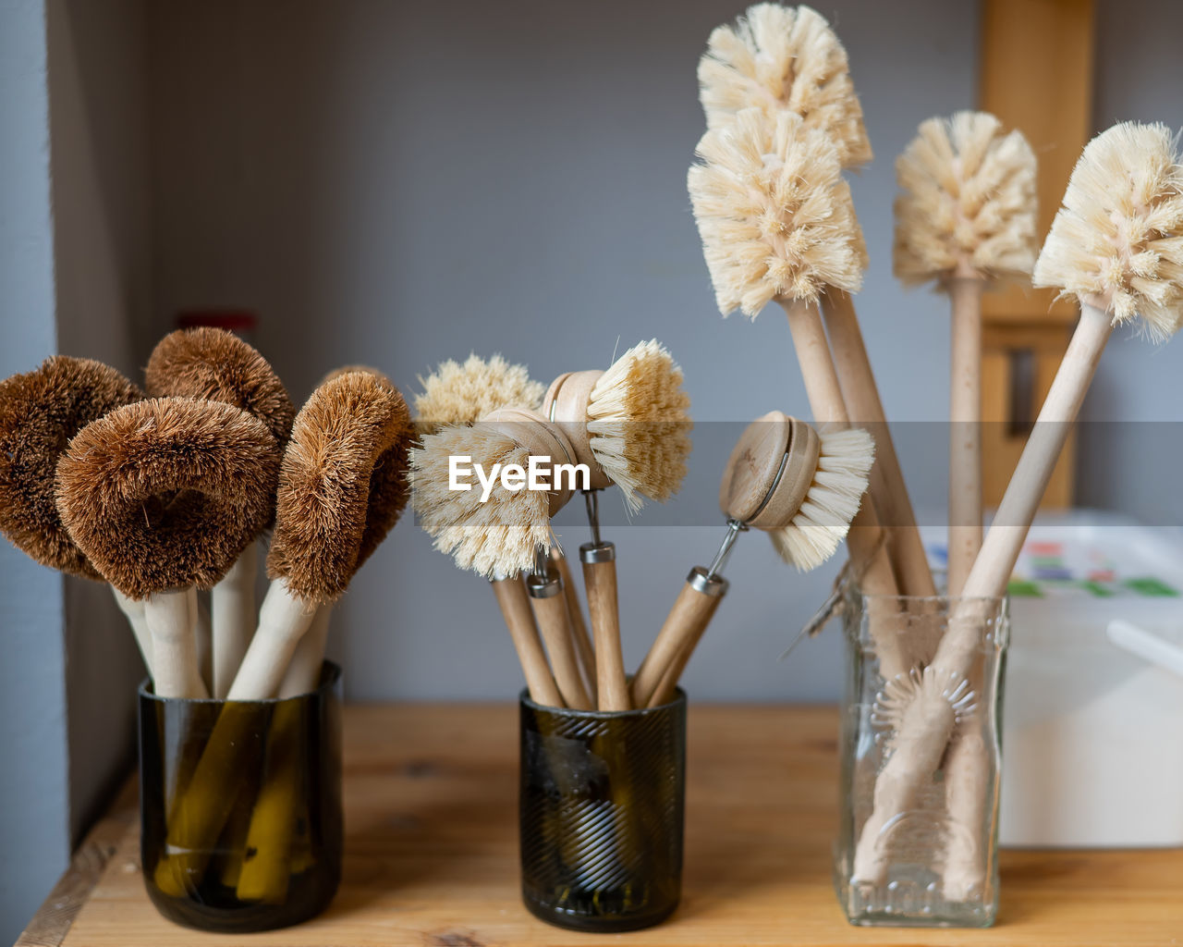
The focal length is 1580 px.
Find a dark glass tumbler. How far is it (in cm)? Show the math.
Position in the image: (241, 807)
Endpoints: (229, 930), (251, 701)
Apparent size = sqrt((251 - 229)^2 + (930 - 701)^2) = 230 px
Actual size ≈ 9.7 cm
Depth = focal length * actual size / apparent size = 1580 * 9.7 / 230 = 66.6 cm
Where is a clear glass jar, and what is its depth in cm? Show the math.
Position in the image: (920, 760)
Endpoints: (915, 926), (924, 599)
Apparent size = sqrt((924 - 915)^2 + (926 - 599)^2) = 327 px
Actual size ≈ 14.0 cm
Depth = focal length * actual size / apparent size = 1580 * 14.0 / 327 = 67.6 cm
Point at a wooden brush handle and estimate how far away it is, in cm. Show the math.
Position in the image: (981, 582)
Endpoints: (862, 879), (1099, 312)
Apparent size = sqrt((1099 - 862)^2 + (879 - 312)^2) = 615 px
Actual size ≈ 26.1 cm
Depth = focal length * actual size / apparent size = 1580 * 26.1 / 615 = 67.1 cm
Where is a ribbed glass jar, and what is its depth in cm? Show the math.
Position in the image: (603, 814)
Endpoints: (598, 929), (607, 714)
Apparent size = sqrt((607 - 598)^2 + (929 - 714)^2) = 215 px
Actual size ≈ 9.1 cm
Depth = focal length * actual size / apparent size = 1580 * 9.1 / 215 = 66.9 cm
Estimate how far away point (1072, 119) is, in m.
0.847
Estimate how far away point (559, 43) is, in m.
0.889
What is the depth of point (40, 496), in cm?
63.0
